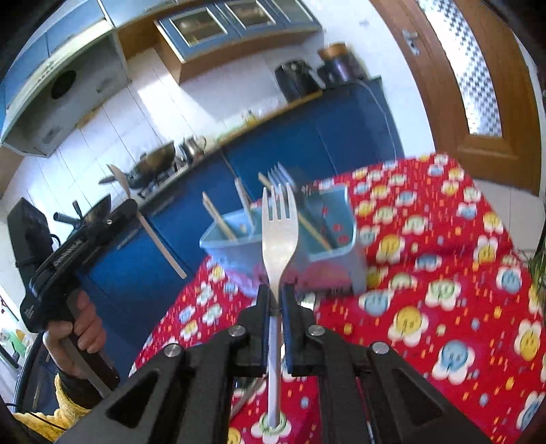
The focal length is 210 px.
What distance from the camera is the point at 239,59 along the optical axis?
41.35 inches

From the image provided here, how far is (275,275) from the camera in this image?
4.79 inches

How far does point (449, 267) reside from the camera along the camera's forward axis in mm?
175

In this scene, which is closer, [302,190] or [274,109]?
[302,190]

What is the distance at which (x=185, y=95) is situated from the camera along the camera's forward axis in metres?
0.995

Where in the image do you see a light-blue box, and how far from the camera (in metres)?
[328, 253], 0.194 metres

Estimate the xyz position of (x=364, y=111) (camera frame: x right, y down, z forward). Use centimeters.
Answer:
(55.5, -77.0, 102.0)

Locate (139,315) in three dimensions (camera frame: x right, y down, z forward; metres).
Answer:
(-0.589, 0.339, 0.734)

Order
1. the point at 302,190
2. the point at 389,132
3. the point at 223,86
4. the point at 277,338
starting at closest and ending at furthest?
the point at 277,338
the point at 302,190
the point at 223,86
the point at 389,132

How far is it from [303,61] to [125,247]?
1388 mm

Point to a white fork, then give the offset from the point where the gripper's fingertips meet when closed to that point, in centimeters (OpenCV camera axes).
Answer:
(279, 236), offset (0.3, -3.7, 0.4)

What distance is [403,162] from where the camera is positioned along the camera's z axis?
0.372 m

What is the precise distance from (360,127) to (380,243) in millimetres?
1084

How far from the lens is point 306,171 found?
0.946 metres

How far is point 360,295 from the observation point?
21.2 cm

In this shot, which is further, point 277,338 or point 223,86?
point 223,86

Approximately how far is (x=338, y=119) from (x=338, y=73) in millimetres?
452

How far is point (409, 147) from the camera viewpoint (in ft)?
4.014

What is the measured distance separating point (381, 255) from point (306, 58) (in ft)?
5.960
